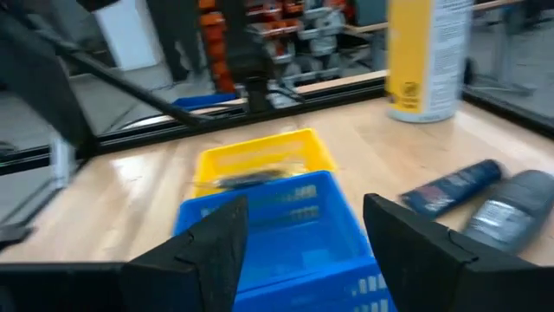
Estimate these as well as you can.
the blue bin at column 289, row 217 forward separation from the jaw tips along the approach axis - 15.8 centimetres
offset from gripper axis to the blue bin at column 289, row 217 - 0.1 centimetres to the right / 10.6 centimetres down
